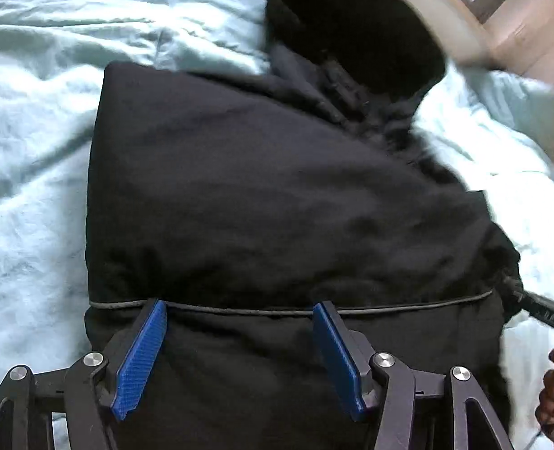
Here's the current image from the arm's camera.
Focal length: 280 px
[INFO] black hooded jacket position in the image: (271, 203)
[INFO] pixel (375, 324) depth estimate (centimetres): 14.3
